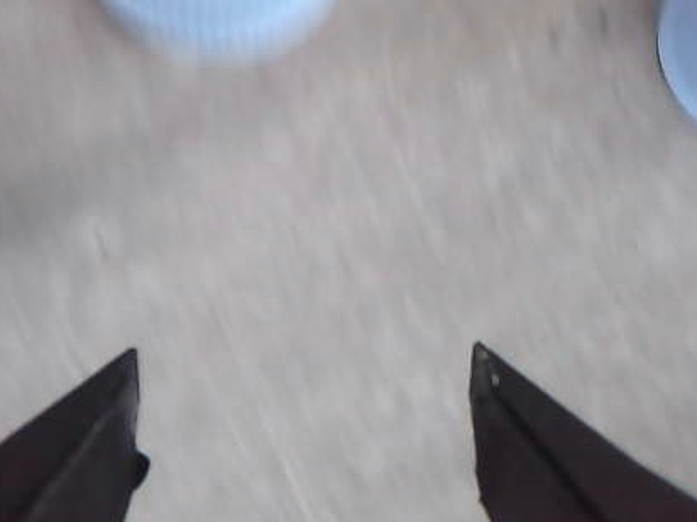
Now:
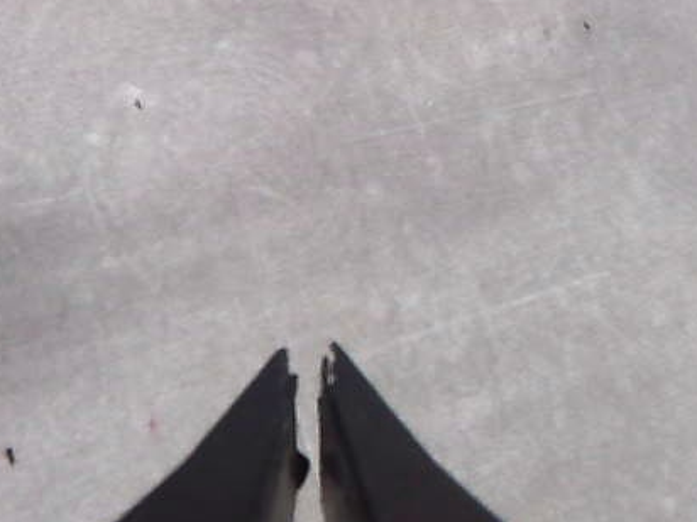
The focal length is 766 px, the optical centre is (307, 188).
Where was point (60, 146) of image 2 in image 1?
[25, 312]
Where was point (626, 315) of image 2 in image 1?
[662, 352]
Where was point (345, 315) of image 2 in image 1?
[354, 422]
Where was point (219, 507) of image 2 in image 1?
on the gripper
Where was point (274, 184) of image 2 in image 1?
[261, 298]
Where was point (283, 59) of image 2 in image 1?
[252, 150]
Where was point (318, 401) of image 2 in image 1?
on the gripper
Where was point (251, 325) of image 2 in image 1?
[255, 456]
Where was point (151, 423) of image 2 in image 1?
out of view
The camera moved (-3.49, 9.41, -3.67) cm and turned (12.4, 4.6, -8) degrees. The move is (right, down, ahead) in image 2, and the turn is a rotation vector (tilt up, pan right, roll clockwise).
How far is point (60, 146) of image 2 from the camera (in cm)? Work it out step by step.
In image 1: (25, 312)
Lens distortion: small
Without the rotation = (25, 312) rotated by (-12.4, -4.6, 8) degrees = (-94, 448)
Shift in y = 448 − 146 = 302 px
Pixels from centre = 448 − 188 = 260 px
Depth = (focal length × move down − pixels from centre × move ahead) ÷ shift = (766 × 9.41 − 260 × (-3.67)) ÷ 302 = (7208.06 − (-954.2)) ÷ 302 = 8162.26 ÷ 302 = 27.0 cm
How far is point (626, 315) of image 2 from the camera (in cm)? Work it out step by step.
In image 1: (662, 352)
Lens distortion: small
Without the rotation = (662, 352) rotated by (-12.4, -4.6, 8) degrees = (576, 575)
Shift in y = 575 − 315 = 260 px
Pixels from centre = 575 − 188 = 387 px
Depth = (focal length × move down − pixels from centre × move ahead) ÷ shift = (766 × 9.41 − 387 × (-3.67)) ÷ 260 = (7208.06 − (-1420.29)) ÷ 260 = 8628.35 ÷ 260 = 33.2 cm
